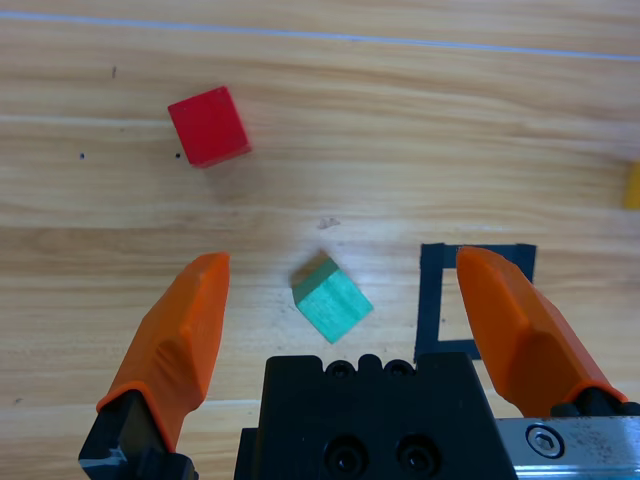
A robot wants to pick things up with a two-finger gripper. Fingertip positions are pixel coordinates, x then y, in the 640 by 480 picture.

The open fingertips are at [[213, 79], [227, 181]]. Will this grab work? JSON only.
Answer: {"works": true}

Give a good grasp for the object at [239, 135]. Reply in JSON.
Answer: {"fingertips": [[173, 147], [257, 117]]}

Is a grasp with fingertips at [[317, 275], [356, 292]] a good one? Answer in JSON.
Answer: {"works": false, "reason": "too_narrow"}

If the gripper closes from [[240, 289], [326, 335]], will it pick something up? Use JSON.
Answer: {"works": false, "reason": "slips"}

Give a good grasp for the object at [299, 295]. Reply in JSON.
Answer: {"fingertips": [[298, 321], [359, 268]]}

